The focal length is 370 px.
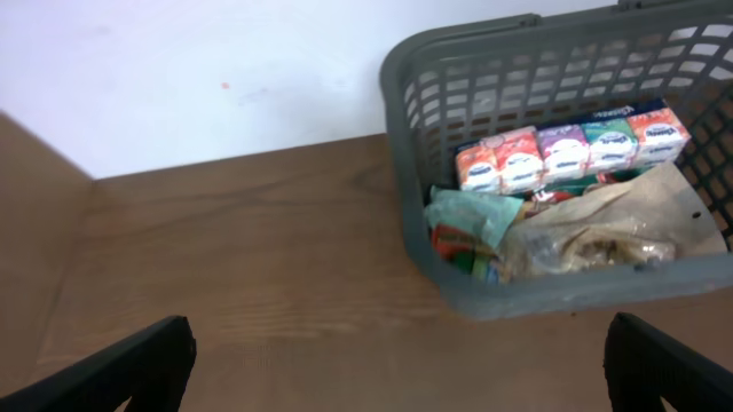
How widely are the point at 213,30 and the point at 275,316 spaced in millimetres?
417

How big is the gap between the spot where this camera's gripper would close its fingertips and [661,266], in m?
0.309

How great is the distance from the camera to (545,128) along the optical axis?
1.617ft

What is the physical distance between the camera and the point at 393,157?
339 millimetres

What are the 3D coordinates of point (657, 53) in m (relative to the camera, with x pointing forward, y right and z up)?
(0.427, 0.336, 0.178)

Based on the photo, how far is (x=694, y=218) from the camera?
0.374 metres

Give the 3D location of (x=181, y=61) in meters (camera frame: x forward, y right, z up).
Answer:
(0.540, -0.273, 0.213)

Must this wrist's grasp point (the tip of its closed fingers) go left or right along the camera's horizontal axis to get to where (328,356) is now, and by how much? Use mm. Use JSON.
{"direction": "left", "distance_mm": 56}

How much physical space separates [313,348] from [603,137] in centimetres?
47.6

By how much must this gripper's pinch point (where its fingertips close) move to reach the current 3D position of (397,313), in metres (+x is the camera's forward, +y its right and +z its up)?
(0.446, 0.044, -0.121)

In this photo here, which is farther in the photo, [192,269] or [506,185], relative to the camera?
[192,269]

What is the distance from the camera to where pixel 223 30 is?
0.504 m

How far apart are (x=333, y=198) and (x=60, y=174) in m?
0.509

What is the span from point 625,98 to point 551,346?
339mm

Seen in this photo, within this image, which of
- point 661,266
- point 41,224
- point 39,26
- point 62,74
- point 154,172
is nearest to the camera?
point 661,266

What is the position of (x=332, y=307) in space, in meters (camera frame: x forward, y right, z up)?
(0.559, -0.054, -0.151)

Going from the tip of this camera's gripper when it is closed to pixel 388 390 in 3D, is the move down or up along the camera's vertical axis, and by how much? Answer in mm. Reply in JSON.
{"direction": "down", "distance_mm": 211}

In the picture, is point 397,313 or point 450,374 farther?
point 397,313

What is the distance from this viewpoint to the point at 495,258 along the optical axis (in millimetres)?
476

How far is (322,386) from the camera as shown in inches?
19.92

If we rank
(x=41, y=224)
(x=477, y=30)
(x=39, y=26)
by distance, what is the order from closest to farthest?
(x=477, y=30), (x=39, y=26), (x=41, y=224)

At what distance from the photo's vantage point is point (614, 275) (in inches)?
11.89

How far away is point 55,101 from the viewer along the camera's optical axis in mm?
581

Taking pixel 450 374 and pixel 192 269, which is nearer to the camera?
pixel 450 374

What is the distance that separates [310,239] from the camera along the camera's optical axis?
0.620 metres

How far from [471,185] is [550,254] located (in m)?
0.134

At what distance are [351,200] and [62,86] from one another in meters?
0.476
